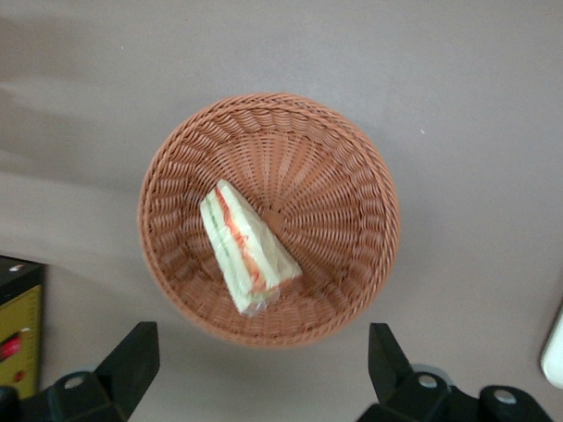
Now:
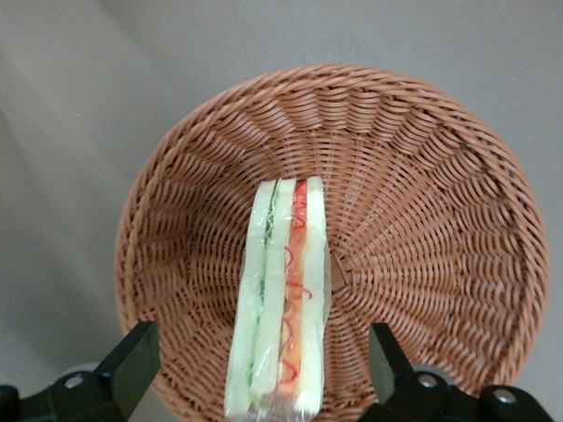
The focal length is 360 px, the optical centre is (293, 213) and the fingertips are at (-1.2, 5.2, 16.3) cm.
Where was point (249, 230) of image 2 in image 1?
[205, 225]
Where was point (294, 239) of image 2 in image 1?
[226, 217]
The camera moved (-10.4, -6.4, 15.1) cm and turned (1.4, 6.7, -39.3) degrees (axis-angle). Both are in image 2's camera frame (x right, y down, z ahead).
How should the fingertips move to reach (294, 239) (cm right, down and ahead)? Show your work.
Match in image 1: (226, 217)
Lens distortion: small
Without the rotation = (226, 217) rotated by (-1.4, -6.7, 39.3) degrees = (195, 167)
Shift in x = 195 − 294 = -99 px
Pixels from centre = 195 − 293 = -98 px
Depth = (focal length × move right − pixels from centre × move ahead) ÷ shift = (360 × (-10.4) − (-98) × 15.1) ÷ (-99) = (-3744 − (-1479.8)) ÷ (-99) = -2264.2 ÷ (-99) = 22.9 cm
Right of the camera = (x − centre x) × depth ÷ focal length = (294 − 293) × 22.9 ÷ 360 = 0.1 cm
Down from the camera = (y − centre y) × depth ÷ focal length = (239 − 213) × 22.9 ÷ 360 = 1.7 cm
From the fingertips = (right, down, depth) − fingertips = (0.1, 1.7, 22.9) − (-1.2, 5.2, 16.3) = (1.3, -3.5, 6.6) cm
Between the fingers? no
